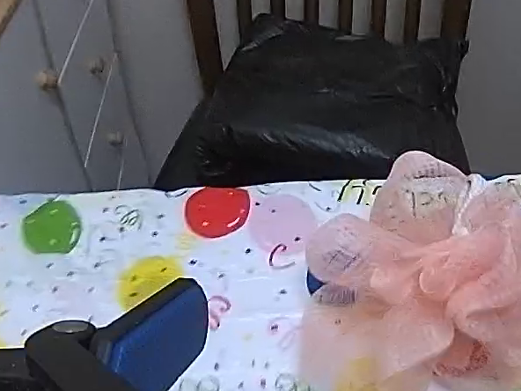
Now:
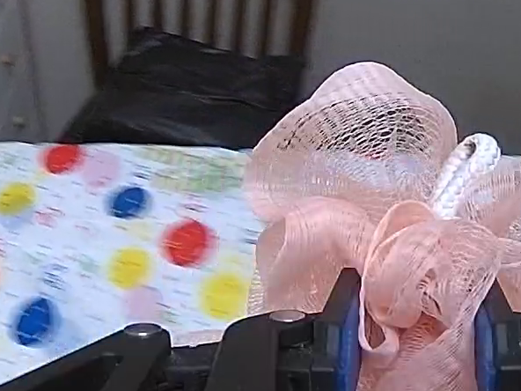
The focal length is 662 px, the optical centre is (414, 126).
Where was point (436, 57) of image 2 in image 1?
out of view
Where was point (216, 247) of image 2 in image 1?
hidden
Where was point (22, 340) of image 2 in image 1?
out of view
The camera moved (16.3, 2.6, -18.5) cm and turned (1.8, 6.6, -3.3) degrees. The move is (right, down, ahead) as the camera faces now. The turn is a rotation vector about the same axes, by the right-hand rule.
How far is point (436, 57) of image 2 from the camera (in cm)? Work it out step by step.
In image 1: out of view, so can't triangulate
Estimated depth ≈ 142.1 cm
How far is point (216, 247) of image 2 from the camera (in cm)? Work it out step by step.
In image 1: hidden, so can't triangulate
Estimated depth ≈ 52.9 cm
